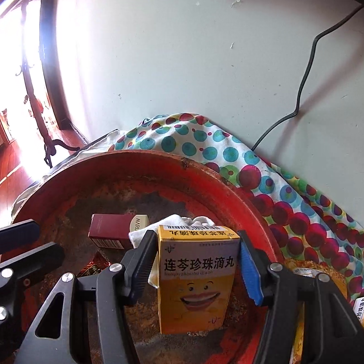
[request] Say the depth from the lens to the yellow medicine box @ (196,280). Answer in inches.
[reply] Approximately 3.7 inches.
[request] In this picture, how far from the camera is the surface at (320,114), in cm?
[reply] Approximately 16.2 centimeters.
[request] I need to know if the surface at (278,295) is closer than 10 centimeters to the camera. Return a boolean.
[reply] True
